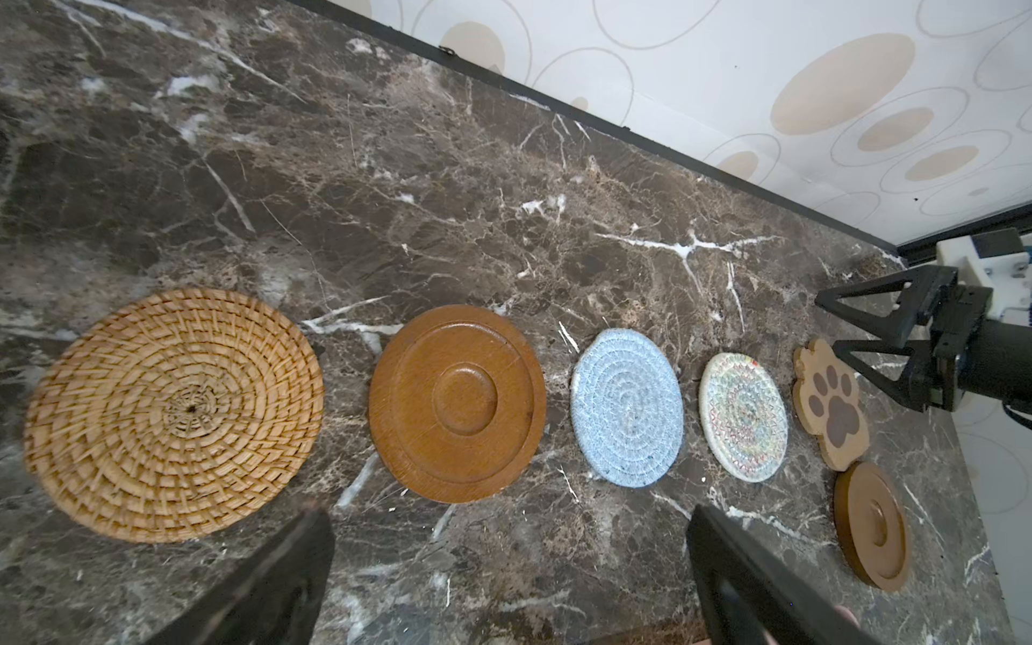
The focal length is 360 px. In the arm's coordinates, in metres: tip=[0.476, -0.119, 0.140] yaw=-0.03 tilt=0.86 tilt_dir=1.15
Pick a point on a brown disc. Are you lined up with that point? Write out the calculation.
Brown disc: at (457, 391)
Spot straight below the gripper: (420, 487)
Offset right in the picture ~ 0.019 m
Offset up in the picture ~ 0.050 m
Picture right, in the arm's axes = (cos(yaw), sin(yaw)) = (cos(-0.03), sin(-0.03)) = (1.000, -0.030)
Picture up, in the arm's axes = (-sin(yaw), cos(yaw)) = (0.030, 1.000)
Move = offset right * picture right + offset up * picture up = 0.019 * (1.000, -0.030) + 0.050 * (0.030, 1.000) = (0.021, 0.049) m
Goal = tip + move = (0.476, -0.119) + (0.021, 0.049) = (0.497, -0.070) m
Length of the move = sqrt(0.021**2 + 0.049**2) = 0.053 m
Lined up (within 0.02 m)? 0.053 >= 0.02, so no
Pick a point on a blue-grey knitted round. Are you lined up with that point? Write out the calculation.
Blue-grey knitted round: at (625, 393)
Spot straight below the gripper: (420, 487)
Offset right in the picture ~ 0.148 m
Offset up in the picture ~ 0.054 m
Picture right, in the arm's axes = (cos(yaw), sin(yaw)) = (cos(-0.03), sin(-0.03)) = (1.000, -0.030)
Picture up, in the arm's axes = (-sin(yaw), cos(yaw)) = (0.030, 1.000)
Move = offset right * picture right + offset up * picture up = 0.148 * (1.000, -0.030) + 0.054 * (0.030, 1.000) = (0.150, 0.050) m
Goal = tip + move = (0.476, -0.119) + (0.150, 0.050) = (0.626, -0.069) m
Length of the move = sqrt(0.150**2 + 0.050**2) = 0.158 m
Lined up (within 0.02 m)? 0.158 >= 0.02, so no
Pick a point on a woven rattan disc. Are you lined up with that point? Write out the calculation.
Woven rattan disc: at (173, 422)
Spot straight below the gripper: (420, 487)
Offset right in the picture ~ -0.113 m
Offset up in the picture ~ 0.031 m
Picture right, in the arm's axes = (cos(yaw), sin(yaw)) = (cos(-0.03), sin(-0.03)) = (1.000, -0.030)
Picture up, in the arm's axes = (-sin(yaw), cos(yaw)) = (0.030, 1.000)
Move = offset right * picture right + offset up * picture up = -0.113 * (1.000, -0.030) + 0.031 * (0.030, 1.000) = (-0.112, 0.034) m
Goal = tip + move = (0.476, -0.119) + (-0.112, 0.034) = (0.364, -0.085) m
Length of the move = sqrt((-0.112)**2 + 0.034**2) = 0.117 m
Lined up (within 0.02 m)? 0.117 >= 0.02, so no
